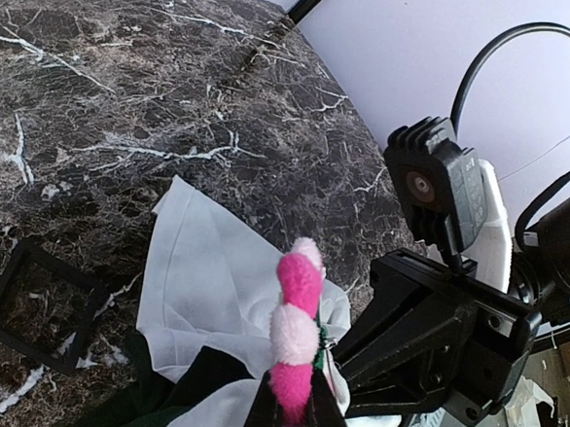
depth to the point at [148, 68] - 0.339 metres
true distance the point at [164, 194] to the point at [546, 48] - 0.712 metres
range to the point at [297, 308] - 0.080 metres
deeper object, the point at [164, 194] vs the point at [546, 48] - the point at [546, 48]
